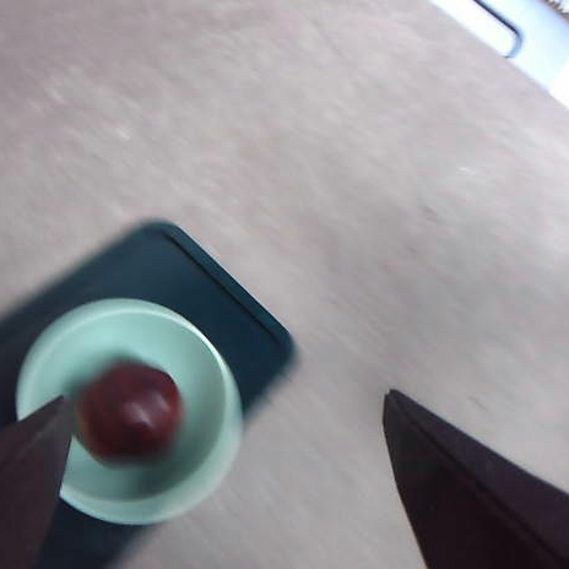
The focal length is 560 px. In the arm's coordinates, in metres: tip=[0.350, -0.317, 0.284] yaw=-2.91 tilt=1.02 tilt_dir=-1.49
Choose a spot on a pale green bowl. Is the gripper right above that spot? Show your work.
Pale green bowl: at (107, 330)
Going straight down, the gripper lands: below the picture
Offset right in the picture ≈ -0.032 m
Offset up in the picture ≈ 0.138 m
Picture right, in the arm's axes = (cos(yaw), sin(yaw)) = (cos(-2.91), sin(-2.91)) = (-0.973, -0.230)
Picture up, in the arm's axes = (-sin(yaw), cos(yaw)) = (0.230, -0.973)
Move = offset right * picture right + offset up * picture up = -0.032 * (-0.973, -0.230) + 0.138 * (0.230, -0.973) = (0.063, -0.127) m
New position = tip + move = (0.350, -0.317) + (0.063, -0.127) = (0.413, -0.444) m
Distance to move = sqrt(0.063^2 + (-0.127)^2) = 0.142 m
Lined up (within 0.02 m)? 0.142 >= 0.02, so no
